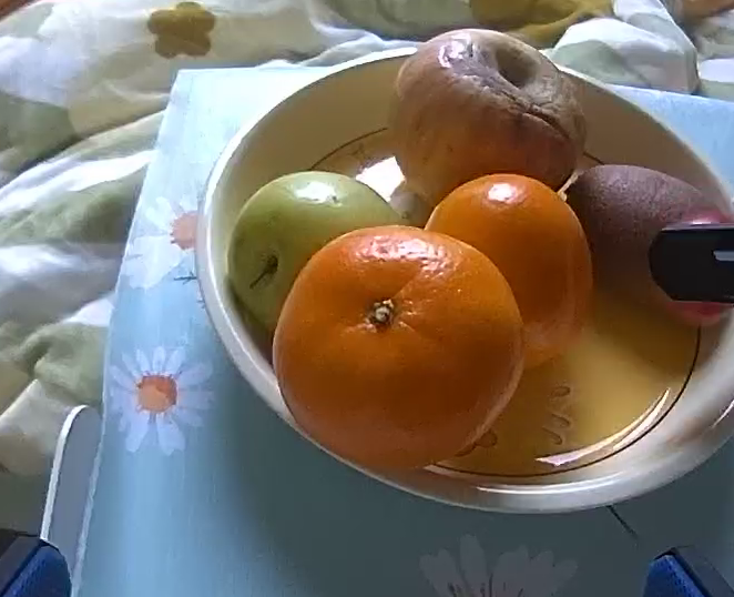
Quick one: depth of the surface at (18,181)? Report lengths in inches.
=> 21.3
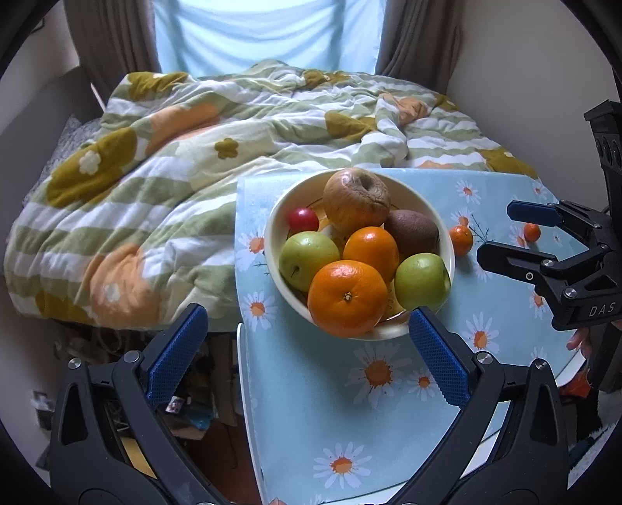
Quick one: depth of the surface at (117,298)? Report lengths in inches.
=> 15.5
